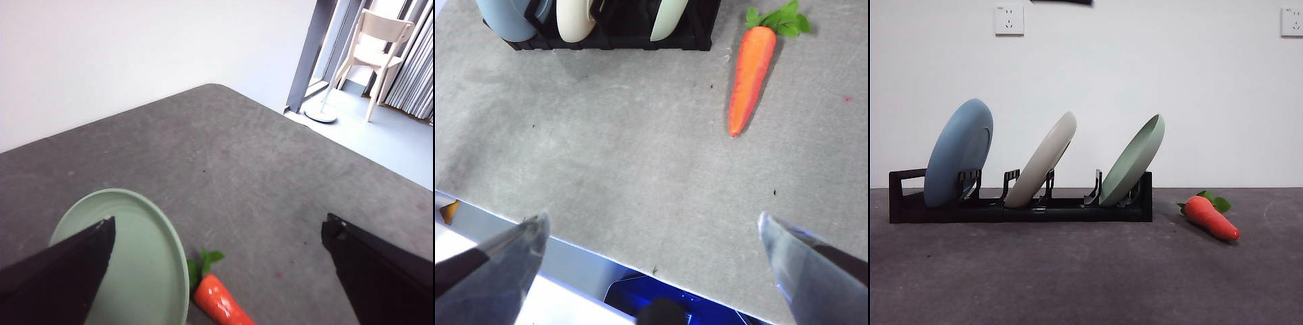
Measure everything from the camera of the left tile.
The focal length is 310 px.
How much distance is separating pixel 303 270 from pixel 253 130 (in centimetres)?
40.9

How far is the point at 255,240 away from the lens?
53.0 cm

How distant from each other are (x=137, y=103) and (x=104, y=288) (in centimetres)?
54.3

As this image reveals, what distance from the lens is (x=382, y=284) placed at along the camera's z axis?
0.309 feet

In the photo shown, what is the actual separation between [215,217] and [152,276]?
218mm

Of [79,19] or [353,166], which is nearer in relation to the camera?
[79,19]

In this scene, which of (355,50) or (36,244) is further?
(355,50)

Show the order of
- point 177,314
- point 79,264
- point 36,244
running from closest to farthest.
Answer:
point 79,264 → point 177,314 → point 36,244

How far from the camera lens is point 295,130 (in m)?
0.845

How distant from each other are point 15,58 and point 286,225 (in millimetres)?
559

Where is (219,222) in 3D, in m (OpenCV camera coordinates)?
(0.005, 0.107, 0.548)

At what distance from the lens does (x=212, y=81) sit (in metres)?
1.024

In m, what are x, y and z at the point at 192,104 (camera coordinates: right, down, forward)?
(-0.068, -0.163, 0.870)

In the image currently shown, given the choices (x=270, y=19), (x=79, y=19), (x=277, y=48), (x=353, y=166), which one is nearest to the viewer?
(x=79, y=19)

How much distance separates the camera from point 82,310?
106 millimetres

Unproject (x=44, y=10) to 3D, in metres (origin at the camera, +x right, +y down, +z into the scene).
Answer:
(-0.295, -0.260, 0.535)

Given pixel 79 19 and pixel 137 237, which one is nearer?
pixel 137 237

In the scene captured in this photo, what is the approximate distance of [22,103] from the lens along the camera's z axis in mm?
585

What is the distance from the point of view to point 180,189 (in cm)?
59.6

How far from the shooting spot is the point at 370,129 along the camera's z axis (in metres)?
2.718

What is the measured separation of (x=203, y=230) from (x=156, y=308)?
195mm

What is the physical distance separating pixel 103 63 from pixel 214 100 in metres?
0.338

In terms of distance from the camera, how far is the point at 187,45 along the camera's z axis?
2.790 feet
